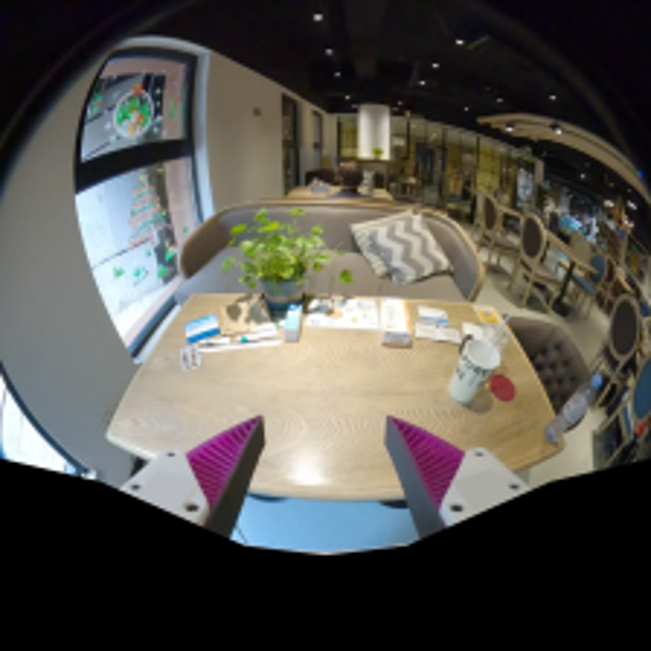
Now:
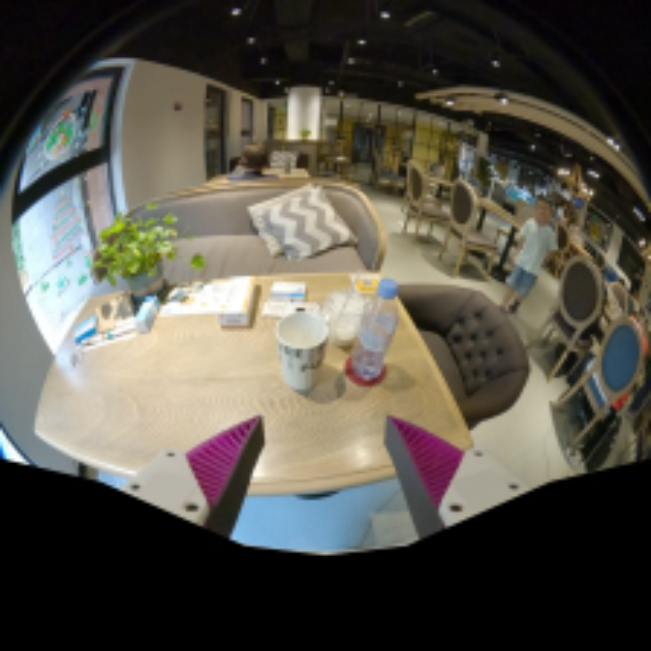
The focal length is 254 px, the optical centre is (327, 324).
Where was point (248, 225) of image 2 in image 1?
[350, 242]
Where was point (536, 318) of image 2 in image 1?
[588, 351]
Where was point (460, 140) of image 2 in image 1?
[518, 166]
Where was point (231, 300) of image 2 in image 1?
[393, 320]
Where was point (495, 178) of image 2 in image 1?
[550, 207]
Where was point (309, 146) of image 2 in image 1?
[381, 166]
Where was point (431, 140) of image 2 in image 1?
[494, 167]
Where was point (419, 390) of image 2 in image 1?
[536, 406]
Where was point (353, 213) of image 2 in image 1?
[449, 242]
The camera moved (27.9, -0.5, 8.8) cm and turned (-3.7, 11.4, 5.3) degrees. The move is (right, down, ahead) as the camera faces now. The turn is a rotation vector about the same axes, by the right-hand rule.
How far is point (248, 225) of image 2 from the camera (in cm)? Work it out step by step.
Same point in image 1: (350, 242)
Lens distortion: too large to triangulate
Depth by eye ≈ 148.6 cm
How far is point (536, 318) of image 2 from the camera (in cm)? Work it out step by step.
Same point in image 1: (588, 351)
Lens distortion: too large to triangulate
Depth by eye ≈ 197.4 cm
